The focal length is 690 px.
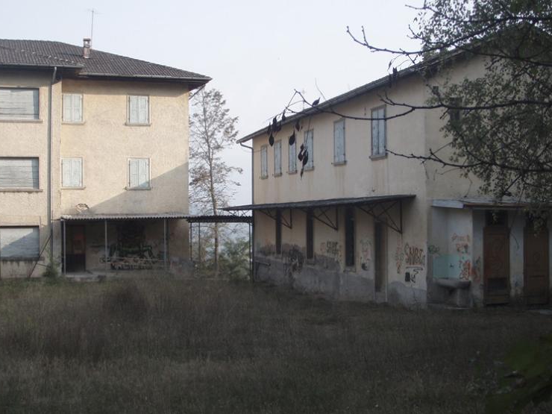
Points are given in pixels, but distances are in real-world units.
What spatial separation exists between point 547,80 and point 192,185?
113 feet

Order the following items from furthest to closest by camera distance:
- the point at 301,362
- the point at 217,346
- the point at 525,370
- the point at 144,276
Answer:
1. the point at 144,276
2. the point at 217,346
3. the point at 301,362
4. the point at 525,370

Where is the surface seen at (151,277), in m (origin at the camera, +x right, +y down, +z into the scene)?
(-3.60, 2.04, 19.90)

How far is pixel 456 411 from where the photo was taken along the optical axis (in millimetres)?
6611

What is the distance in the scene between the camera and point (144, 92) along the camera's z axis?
99.8 feet

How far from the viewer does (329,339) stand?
38.3 ft

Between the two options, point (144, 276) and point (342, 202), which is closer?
point (342, 202)

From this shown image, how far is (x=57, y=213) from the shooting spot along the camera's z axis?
2825 cm

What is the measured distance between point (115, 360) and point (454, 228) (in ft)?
31.9

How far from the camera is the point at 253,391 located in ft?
25.3

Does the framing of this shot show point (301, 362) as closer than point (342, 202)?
Yes

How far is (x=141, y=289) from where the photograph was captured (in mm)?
15833

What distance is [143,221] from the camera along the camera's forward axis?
30.7 meters

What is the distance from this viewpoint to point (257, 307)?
1657 cm

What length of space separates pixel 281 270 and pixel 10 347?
18.1 metres

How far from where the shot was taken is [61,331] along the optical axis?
10.6 meters

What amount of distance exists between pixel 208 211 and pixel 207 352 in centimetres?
3094

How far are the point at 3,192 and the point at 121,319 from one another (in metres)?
16.8

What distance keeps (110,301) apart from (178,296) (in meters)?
1.48

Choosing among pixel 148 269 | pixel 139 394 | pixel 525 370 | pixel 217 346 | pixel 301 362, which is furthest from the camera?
pixel 148 269

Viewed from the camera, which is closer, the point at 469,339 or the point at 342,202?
the point at 469,339

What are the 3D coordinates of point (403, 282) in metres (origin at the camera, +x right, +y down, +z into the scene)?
(3.30, 1.96, 18.08)

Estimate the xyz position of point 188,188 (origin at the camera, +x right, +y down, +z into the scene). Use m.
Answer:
(-3.91, -0.83, 30.87)
